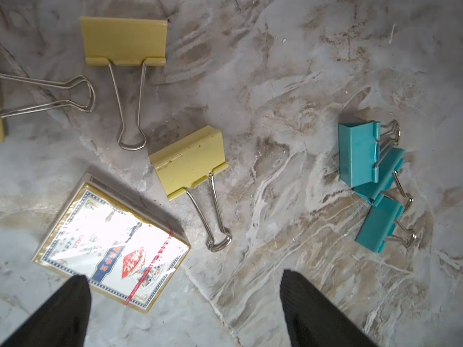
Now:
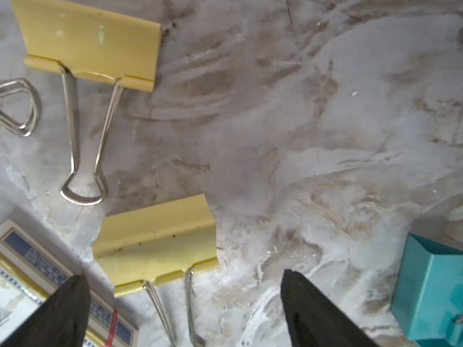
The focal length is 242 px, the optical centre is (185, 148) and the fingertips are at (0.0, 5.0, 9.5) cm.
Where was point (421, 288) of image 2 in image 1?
[350, 152]
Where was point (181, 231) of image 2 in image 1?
[203, 141]
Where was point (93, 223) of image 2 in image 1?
[142, 162]
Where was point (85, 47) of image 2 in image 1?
[122, 44]
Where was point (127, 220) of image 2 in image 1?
[166, 150]
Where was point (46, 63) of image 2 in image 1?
[99, 59]
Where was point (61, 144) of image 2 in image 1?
[112, 113]
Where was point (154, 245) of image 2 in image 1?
[189, 156]
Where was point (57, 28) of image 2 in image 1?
[104, 36]
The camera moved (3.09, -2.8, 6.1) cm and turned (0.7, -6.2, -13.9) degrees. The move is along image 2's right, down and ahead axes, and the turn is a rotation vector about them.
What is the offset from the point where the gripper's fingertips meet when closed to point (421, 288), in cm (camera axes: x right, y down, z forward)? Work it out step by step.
In image 1: (350, 152)
Lens distortion: small, but non-square pixels can throw off triangulation
Estimated depth ~ 12.4 cm
Right of the camera ~ 12.2 cm
Down from the camera ~ 6.7 cm
Offset = (right, down, depth) - fingertips = (12.2, 6.7, 12.4) - (0.0, 5.0, 9.5) = (12.2, 1.7, 2.9) cm
Would the fingertips close on that exact spot? no
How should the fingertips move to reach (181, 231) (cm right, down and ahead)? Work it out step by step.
In image 1: (203, 141)
Lens distortion: small, but non-square pixels can throw off triangulation
Estimated depth ~ 10.5 cm
Right of the camera ~ -0.2 cm
Down from the camera ~ 3.4 cm
Offset = (right, down, depth) - fingertips = (-0.2, 3.4, 10.5) - (0.0, 5.0, 9.5) = (-0.2, -1.6, 1.0) cm
Would the fingertips close on that exact spot? no
